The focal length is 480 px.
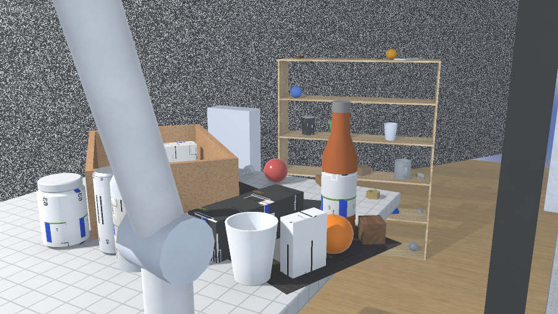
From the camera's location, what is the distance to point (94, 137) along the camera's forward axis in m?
1.064

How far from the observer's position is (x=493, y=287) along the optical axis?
26.8 centimetres

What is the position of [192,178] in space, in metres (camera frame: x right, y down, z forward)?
(-0.154, 0.038, 0.859)

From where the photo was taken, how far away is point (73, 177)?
0.796m

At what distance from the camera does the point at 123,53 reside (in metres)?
0.384

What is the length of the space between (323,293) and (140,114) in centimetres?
217.1

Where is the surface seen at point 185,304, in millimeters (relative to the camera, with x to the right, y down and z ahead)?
(-92, 145, 477)

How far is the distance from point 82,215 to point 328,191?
1.339 ft

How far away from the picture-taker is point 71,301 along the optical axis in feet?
2.079

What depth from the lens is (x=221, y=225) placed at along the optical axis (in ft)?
2.385

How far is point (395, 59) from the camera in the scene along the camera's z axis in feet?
8.600

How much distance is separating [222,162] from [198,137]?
1.090ft

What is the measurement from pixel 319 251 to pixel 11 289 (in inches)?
16.95

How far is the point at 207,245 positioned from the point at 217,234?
0.254 m

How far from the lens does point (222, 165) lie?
34.38 inches

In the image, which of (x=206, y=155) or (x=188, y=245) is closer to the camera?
(x=188, y=245)

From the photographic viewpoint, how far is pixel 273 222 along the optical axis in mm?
689

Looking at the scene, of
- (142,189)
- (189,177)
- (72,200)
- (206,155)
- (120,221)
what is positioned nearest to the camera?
(142,189)

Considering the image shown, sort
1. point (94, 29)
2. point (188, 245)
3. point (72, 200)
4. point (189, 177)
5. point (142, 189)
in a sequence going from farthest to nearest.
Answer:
point (189, 177) → point (72, 200) → point (188, 245) → point (142, 189) → point (94, 29)

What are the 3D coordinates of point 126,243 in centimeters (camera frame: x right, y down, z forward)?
(-14.6, 8.3, 46.4)

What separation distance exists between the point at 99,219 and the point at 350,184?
403mm

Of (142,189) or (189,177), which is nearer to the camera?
(142,189)

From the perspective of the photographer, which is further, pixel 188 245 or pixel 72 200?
pixel 72 200
